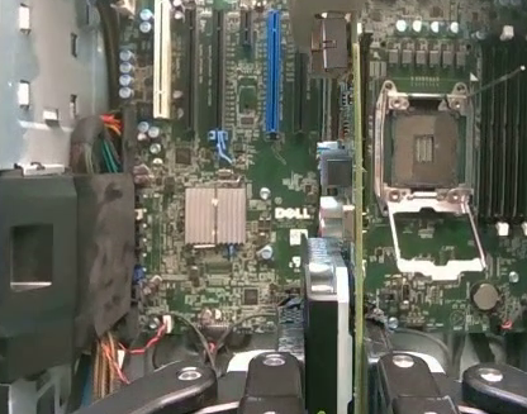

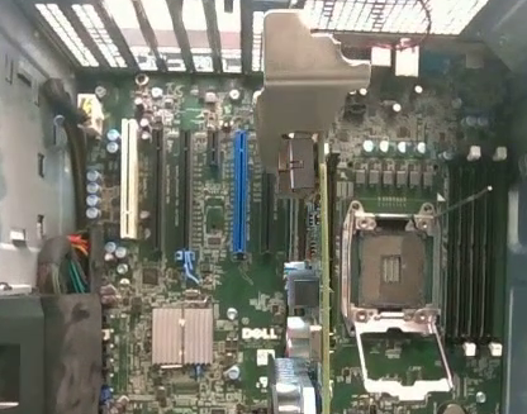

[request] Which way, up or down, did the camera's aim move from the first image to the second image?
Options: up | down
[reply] up
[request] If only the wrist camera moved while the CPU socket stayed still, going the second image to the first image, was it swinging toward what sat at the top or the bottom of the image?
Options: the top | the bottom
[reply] the bottom
